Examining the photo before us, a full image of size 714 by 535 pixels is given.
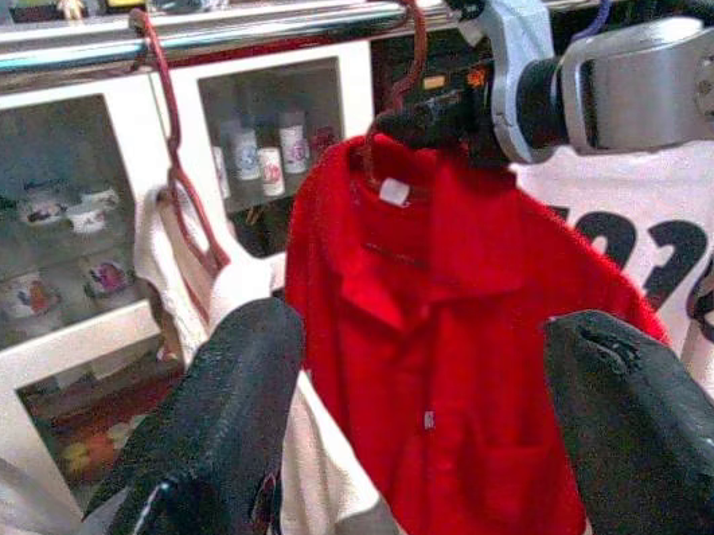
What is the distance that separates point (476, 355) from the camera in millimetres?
395

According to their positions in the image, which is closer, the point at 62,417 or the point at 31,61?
the point at 31,61

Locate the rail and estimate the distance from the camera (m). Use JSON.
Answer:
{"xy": [209, 24], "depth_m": 0.289}

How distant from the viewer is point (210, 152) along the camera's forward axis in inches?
34.72

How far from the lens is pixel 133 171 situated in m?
0.834

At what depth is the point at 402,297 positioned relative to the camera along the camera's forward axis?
1.378 feet

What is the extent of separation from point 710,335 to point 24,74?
0.635m

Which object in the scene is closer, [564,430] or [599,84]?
[564,430]

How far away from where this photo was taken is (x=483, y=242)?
1.158 feet

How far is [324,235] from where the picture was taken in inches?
16.50

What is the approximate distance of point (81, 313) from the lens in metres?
0.897

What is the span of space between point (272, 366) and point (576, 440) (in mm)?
49

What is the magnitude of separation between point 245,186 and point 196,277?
665 millimetres

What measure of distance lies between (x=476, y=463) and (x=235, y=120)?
2.280ft

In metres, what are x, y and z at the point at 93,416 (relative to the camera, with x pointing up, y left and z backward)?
(-0.272, 0.478, -0.997)

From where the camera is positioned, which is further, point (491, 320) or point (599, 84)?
point (491, 320)

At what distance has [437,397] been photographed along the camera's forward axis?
0.421 m

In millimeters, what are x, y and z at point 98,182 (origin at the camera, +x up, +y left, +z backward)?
(129, 393, -851)

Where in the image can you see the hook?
(420,42)
